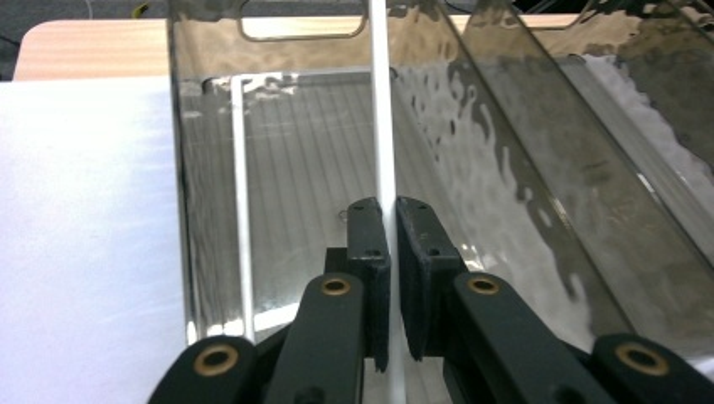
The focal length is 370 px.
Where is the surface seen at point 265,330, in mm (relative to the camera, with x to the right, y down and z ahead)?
(-45, 65, 181)

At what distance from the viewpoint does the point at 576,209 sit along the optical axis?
0.212m

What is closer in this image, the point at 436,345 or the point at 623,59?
the point at 436,345

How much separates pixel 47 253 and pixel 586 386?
0.232 metres

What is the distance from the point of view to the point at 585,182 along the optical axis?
204 mm

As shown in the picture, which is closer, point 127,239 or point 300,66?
point 127,239

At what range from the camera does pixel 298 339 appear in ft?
0.184

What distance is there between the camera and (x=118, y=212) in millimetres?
201

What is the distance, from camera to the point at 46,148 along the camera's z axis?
213 mm

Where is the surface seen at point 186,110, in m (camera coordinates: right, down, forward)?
(-0.077, -0.042, 0.166)

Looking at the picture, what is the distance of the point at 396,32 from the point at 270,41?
0.091 metres

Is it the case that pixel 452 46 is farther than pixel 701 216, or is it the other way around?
pixel 701 216

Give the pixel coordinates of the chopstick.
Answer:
[383,127]

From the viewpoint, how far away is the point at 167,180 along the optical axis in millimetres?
216

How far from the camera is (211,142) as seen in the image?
0.230 m

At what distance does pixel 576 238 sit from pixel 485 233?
0.061 m

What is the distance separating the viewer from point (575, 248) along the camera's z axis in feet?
0.499

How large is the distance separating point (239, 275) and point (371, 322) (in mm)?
136
